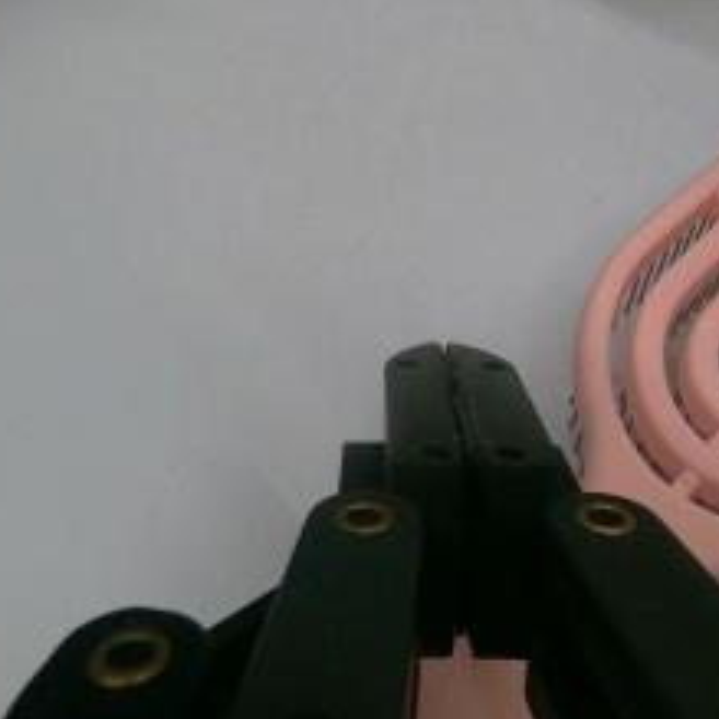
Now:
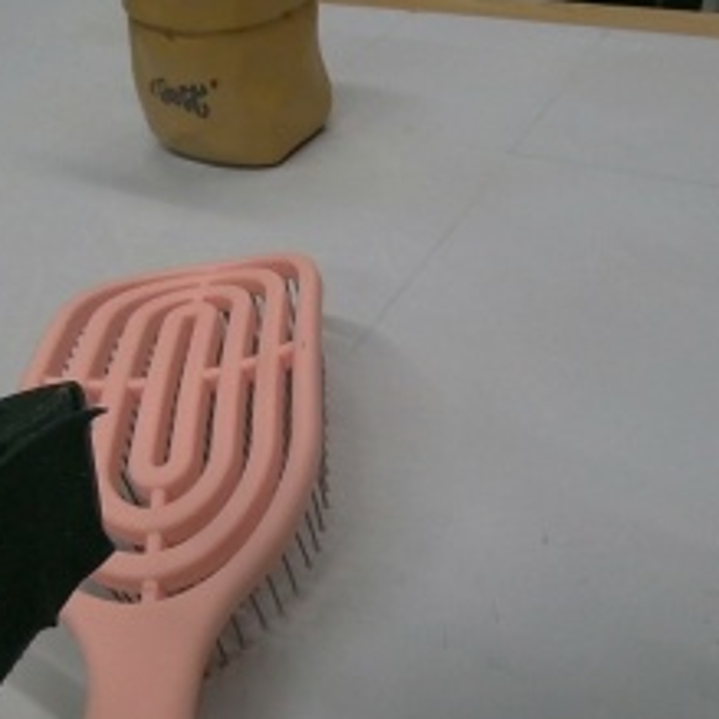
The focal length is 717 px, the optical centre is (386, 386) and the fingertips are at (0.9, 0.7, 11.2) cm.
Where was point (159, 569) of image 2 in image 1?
[710, 471]
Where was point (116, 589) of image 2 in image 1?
[647, 448]
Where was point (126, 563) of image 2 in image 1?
[676, 429]
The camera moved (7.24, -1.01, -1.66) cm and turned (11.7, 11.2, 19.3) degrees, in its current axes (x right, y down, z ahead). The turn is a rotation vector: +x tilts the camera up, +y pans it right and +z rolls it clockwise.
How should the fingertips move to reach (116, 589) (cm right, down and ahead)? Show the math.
Match in image 1: (647, 448)
Lens distortion: small
Corrected for the turn = (647, 448) rotated by (-11.7, -11.2, -19.3) degrees = (533, 524)
Parallax in x = 533 - 116 = 417 px
Pixels from centre = 533 - 386 = 147 px
Depth = (focal length * move right - pixels from centre * move ahead) / parallax = (717 * 7.24 - 147 * (-1.66)) / 417 = (5191.08 - (-244.02)) / 417 = 5435.1 / 417 = 13.0 cm
Right of the camera = (x - centre x) * depth / focal length = (116 - 386) * 13.0 / 717 = -4.9 cm
Down from the camera = (y - centre y) * depth / focal length = (589 - 386) * 13.0 / 717 = 3.7 cm
From the fingertips = (right, down, depth) - fingertips = (-4.9, 3.7, 13.0) - (0.9, 0.7, 11.2) = (-5.8, 3.0, 1.8) cm
Between the fingers? no
